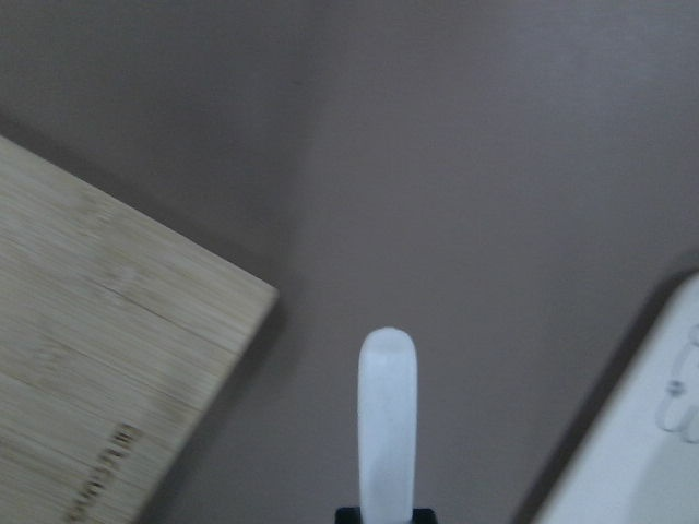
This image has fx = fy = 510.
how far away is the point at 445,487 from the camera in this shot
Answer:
0.275 m
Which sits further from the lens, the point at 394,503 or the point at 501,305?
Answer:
The point at 501,305
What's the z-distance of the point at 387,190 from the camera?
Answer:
0.255 m
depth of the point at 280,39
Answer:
0.239 m
